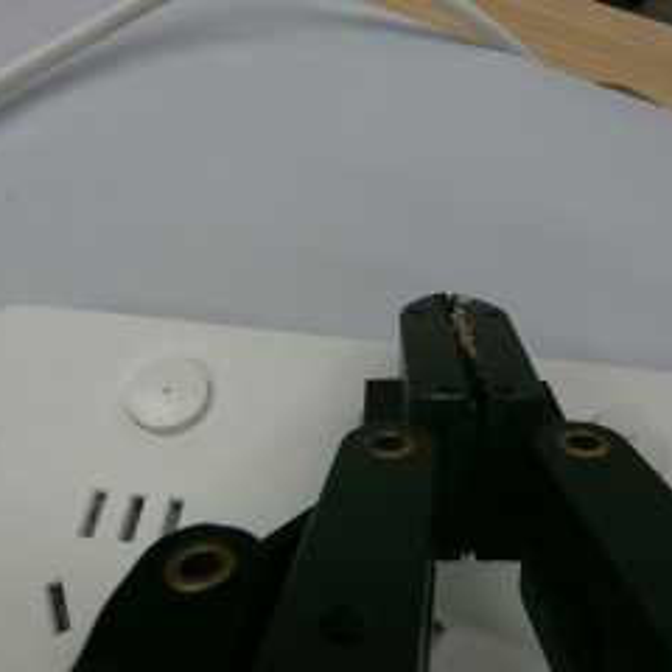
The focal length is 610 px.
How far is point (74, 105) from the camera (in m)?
0.200
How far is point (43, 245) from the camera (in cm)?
16.9
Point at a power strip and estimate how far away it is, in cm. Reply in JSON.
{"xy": [93, 429], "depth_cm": 10.7}
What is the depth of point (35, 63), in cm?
19.2
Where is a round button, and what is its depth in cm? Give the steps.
Pixel: (169, 396)
Endpoints: (132, 414), (205, 378)
Size in pixels = √((205 - 132)² + (414 - 378)²) = 81 px
Physical size ≈ 1.4 cm
Depth = focal length · physical size / size in pixels = 610 · 1.4 / 81 = 10.5 cm
